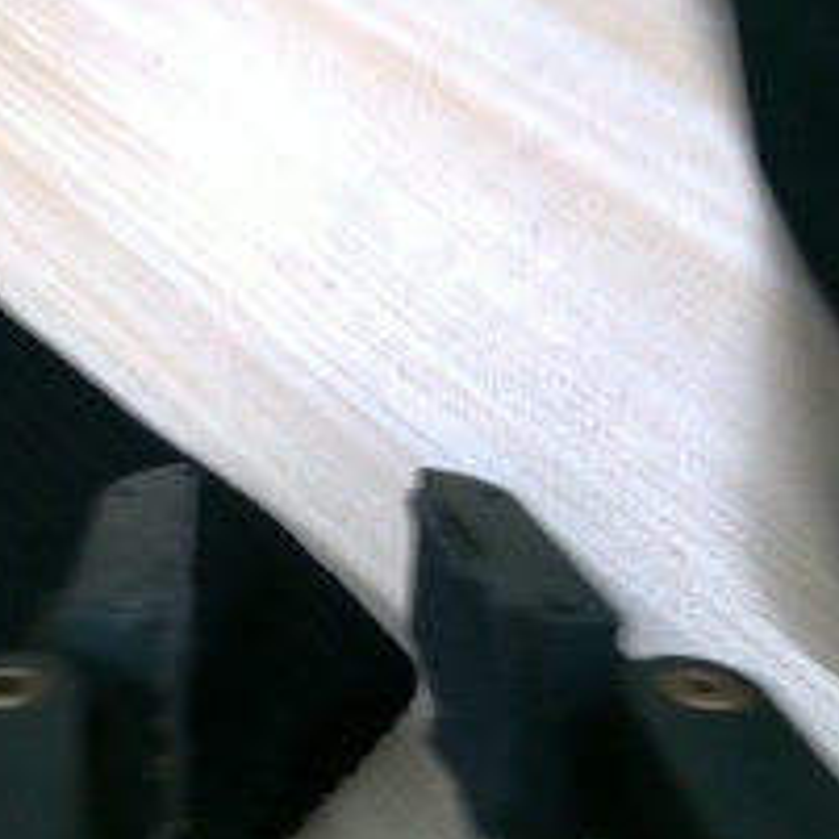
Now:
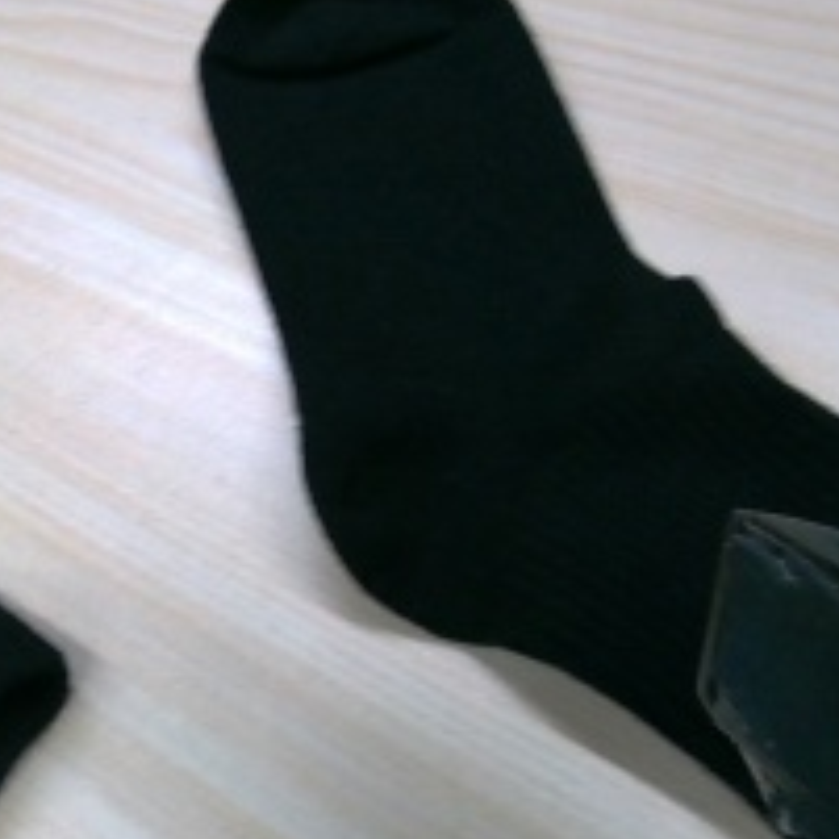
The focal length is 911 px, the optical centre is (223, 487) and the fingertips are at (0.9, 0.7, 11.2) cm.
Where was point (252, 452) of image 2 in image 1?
[714, 391]
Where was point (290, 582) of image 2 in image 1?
[767, 611]
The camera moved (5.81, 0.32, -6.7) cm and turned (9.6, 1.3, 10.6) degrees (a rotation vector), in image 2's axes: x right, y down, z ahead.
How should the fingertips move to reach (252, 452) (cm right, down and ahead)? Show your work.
Match in image 1: (714, 391)
Lens distortion: small
Corrected for the turn = (714, 391) rotated by (-9.6, -1.3, -10.6) degrees = (671, 459)
Disparity in x = 671 - 252 = 419 px
Pixels from centre = 671 - 223 = 448 px
Depth = (focal length * move right - pixels from centre * move ahead) / disparity = (911 * 5.81 - 448 * (-6.7)) / 419 = (5292.91 - (-3001.6)) / 419 = 8294.51 / 419 = 19.8 cm
Right of the camera = (x - centre x) * depth / focal length = (252 - 223) * 19.8 / 911 = 0.6 cm
Down from the camera = (y - centre y) * depth / focal length = (452 - 487) * 19.8 / 911 = -0.8 cm
Offset = (right, down, depth) - fingertips = (0.6, -0.8, 19.8) - (0.9, 0.7, 11.2) = (-0.3, -1.5, 8.6) cm
Would closing now pinch that exact spot? no
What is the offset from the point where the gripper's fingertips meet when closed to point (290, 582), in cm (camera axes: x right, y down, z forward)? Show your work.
Match in image 1: (767, 611)
Lens distortion: small
Corrected for the turn = (767, 611) rotated by (-9.6, -1.3, -10.6) degrees = (782, 664)
Disparity in x = 782 - 290 = 492 px
Pixels from centre = 782 - 223 = 559 px
Depth = (focal length * move right - pixels from centre * move ahead) / disparity = (911 * 5.81 - 559 * (-6.7)) / 492 = (5292.91 - (-3745.3)) / 492 = 9038.21 / 492 = 18.4 cm
Right of the camera = (x - centre x) * depth / focal length = (290 - 223) * 18.4 / 911 = 1.4 cm
Down from the camera = (y - centre y) * depth / focal length = (582 - 487) * 18.4 / 911 = 1.9 cm
Offset = (right, down, depth) - fingertips = (1.4, 1.9, 18.4) - (0.9, 0.7, 11.2) = (0.5, 1.2, 7.2) cm
Would closing now pinch that exact spot? no
